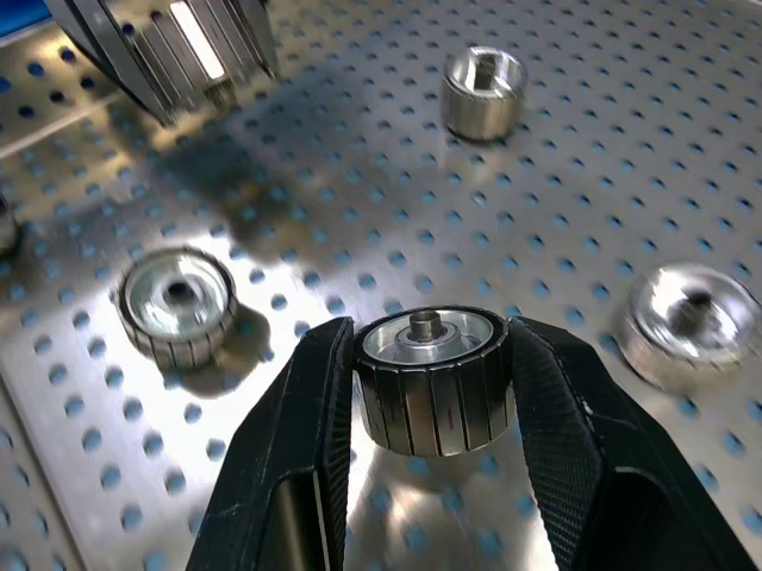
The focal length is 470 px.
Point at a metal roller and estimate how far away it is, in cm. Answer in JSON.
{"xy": [432, 363], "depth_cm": 8.9}
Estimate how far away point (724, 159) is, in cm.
19.4
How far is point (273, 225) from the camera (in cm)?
18.8
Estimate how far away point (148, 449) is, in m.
0.146
